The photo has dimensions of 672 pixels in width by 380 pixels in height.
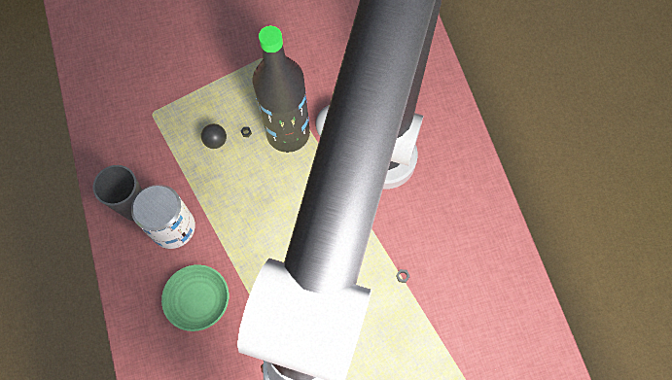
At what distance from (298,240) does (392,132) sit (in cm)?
11.7

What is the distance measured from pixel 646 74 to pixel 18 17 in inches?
72.09

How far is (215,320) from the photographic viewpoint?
1041 mm

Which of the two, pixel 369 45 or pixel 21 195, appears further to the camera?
pixel 21 195

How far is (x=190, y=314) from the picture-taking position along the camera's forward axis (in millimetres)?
1062

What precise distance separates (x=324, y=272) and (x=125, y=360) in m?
0.64

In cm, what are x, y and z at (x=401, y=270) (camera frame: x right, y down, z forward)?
(10.4, 12.9, 107.5)

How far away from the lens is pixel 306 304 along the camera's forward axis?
51.9 centimetres

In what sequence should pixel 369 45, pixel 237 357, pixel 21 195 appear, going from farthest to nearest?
pixel 21 195, pixel 237 357, pixel 369 45

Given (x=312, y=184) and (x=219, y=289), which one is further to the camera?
(x=219, y=289)

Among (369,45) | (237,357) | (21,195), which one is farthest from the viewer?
(21,195)

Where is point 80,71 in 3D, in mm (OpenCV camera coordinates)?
(-456, -211, 1216)

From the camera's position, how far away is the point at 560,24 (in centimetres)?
197.9

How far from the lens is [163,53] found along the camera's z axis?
1.23 meters

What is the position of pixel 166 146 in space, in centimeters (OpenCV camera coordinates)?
(-29.0, -7.5, 116.4)

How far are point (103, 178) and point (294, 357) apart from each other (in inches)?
24.78

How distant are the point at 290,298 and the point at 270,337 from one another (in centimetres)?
3.3

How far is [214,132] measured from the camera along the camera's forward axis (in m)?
1.12

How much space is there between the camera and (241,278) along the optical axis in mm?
1084

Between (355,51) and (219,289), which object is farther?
(219,289)

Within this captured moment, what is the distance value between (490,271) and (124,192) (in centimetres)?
60.8

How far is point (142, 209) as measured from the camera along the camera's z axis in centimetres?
101.0

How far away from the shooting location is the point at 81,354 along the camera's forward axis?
1672 millimetres
